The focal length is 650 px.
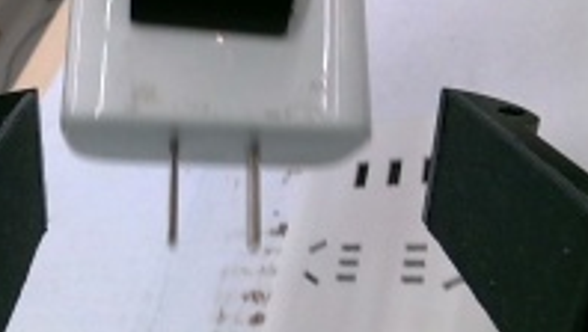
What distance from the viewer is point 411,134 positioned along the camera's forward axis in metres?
0.28

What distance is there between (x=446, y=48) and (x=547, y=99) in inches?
2.39

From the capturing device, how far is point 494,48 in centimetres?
32.5

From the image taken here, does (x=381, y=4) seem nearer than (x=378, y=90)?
No

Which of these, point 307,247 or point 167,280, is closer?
point 307,247

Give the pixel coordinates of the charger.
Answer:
[221, 69]

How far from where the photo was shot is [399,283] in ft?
0.79

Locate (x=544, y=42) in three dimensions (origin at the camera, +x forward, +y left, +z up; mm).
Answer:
(313, -112, 57)

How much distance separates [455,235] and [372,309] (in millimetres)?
136

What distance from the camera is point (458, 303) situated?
22.8cm

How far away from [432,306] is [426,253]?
0.81 inches

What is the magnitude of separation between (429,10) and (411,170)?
0.13 meters

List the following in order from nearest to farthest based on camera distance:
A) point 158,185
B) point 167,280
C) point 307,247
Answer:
1. point 307,247
2. point 167,280
3. point 158,185

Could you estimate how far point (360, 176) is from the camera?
0.28m

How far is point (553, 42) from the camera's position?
1.021ft

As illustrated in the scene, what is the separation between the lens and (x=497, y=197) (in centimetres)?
9.7

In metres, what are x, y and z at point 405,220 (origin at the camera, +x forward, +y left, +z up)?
(0.255, -0.040, -0.020)

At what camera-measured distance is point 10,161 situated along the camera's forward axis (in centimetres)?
8.6
